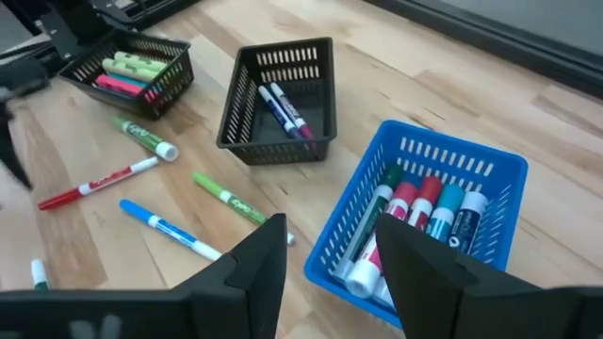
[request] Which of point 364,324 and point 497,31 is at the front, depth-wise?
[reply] point 364,324
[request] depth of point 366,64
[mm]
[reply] 399 mm
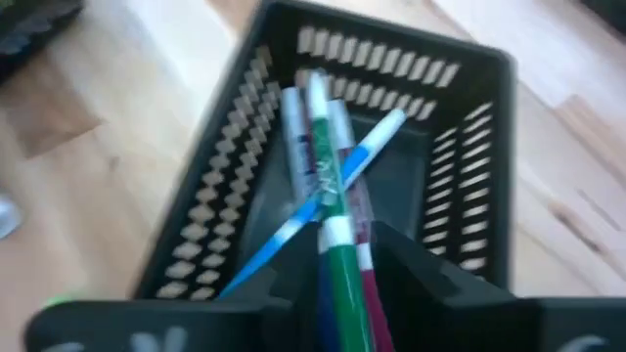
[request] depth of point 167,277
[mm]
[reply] 102 mm
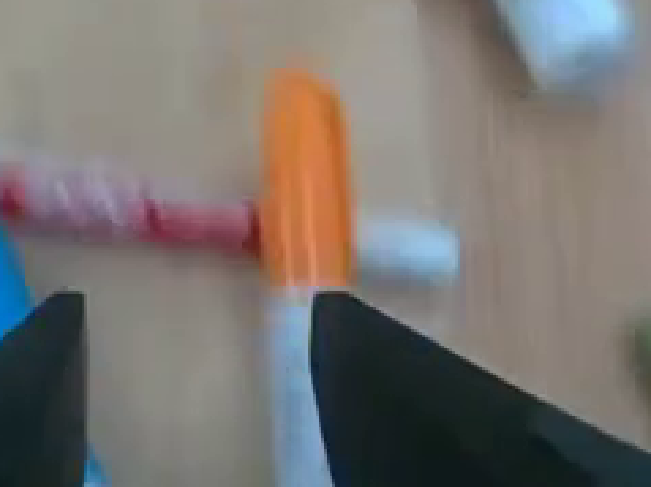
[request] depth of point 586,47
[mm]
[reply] 168 mm
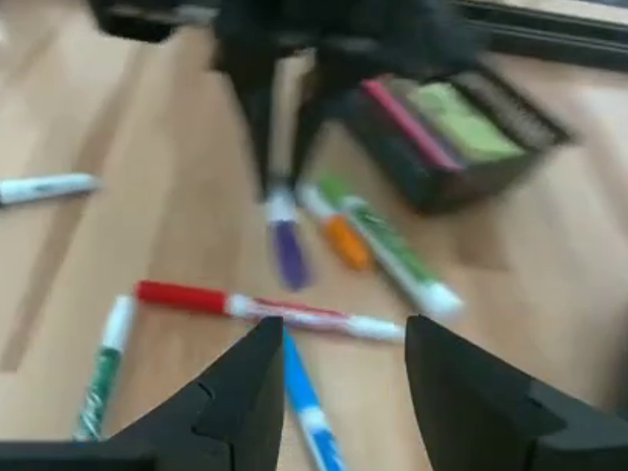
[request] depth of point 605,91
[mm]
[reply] 494 mm
